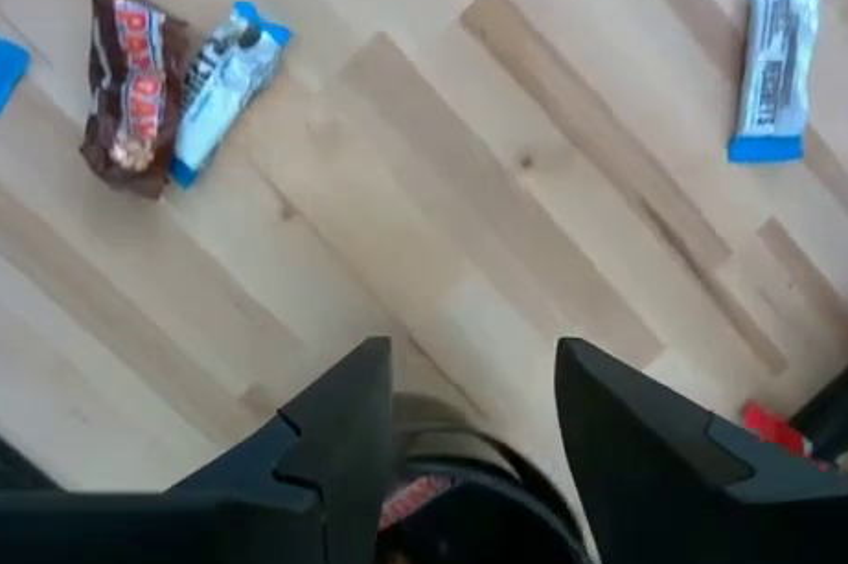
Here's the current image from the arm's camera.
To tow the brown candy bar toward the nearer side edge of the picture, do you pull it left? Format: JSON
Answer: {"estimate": "yes"}
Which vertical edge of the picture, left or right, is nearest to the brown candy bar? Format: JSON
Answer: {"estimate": "left"}
